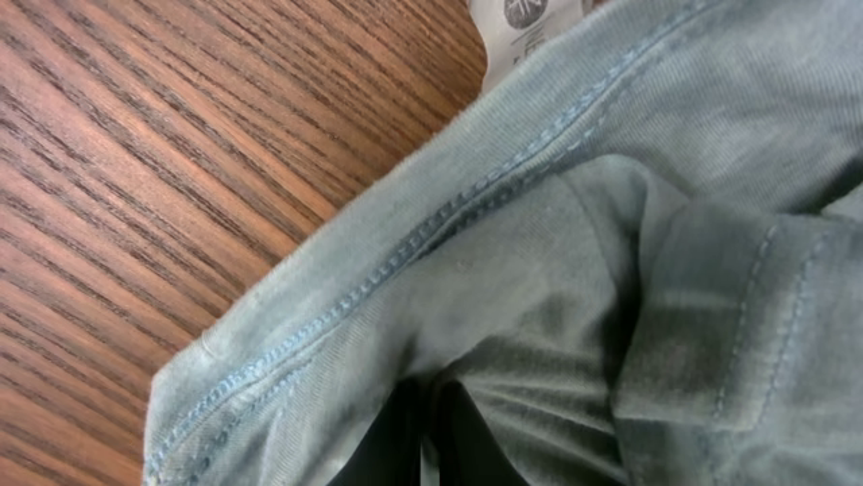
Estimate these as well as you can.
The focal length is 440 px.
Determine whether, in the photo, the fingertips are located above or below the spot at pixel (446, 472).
The fingertips appear above the spot at pixel (446, 472) in the photo.
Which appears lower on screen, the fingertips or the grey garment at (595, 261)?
In the frame, the fingertips appear lower than the grey garment at (595, 261).
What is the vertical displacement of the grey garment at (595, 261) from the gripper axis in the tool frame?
Looks like 3.2 centimeters up.
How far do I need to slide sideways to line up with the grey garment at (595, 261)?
3.2 centimeters to the right to line up with the grey garment at (595, 261).
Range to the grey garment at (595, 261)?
Maybe 8.4 centimeters.
